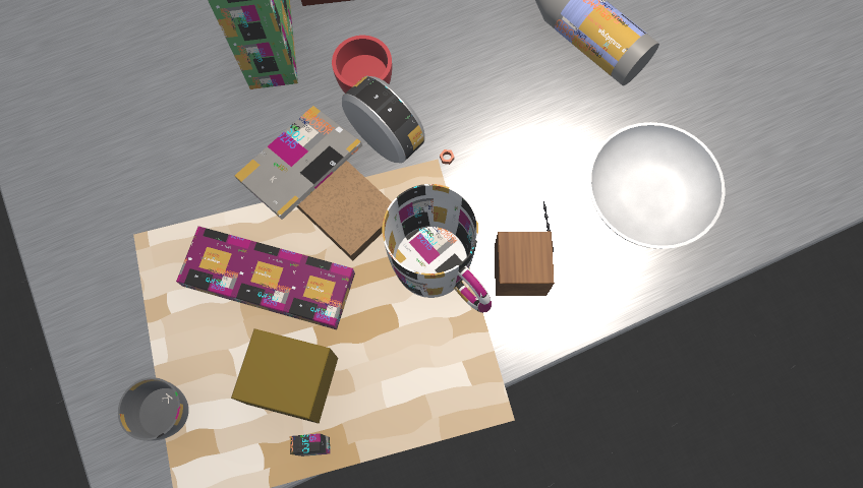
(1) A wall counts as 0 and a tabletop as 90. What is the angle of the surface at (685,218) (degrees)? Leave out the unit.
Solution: 60
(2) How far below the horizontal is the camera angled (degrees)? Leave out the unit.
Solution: 73
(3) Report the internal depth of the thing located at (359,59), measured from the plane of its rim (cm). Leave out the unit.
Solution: 2.7
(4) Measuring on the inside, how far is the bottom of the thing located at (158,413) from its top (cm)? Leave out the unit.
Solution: 3.5
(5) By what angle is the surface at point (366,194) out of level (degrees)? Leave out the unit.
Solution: 0
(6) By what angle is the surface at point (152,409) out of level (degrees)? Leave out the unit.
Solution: 0
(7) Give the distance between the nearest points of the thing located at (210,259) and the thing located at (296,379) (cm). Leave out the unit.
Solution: 2.5
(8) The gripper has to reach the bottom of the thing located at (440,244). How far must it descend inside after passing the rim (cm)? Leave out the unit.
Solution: 9.5
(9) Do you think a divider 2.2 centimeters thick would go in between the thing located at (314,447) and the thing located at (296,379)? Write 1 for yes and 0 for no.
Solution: 0
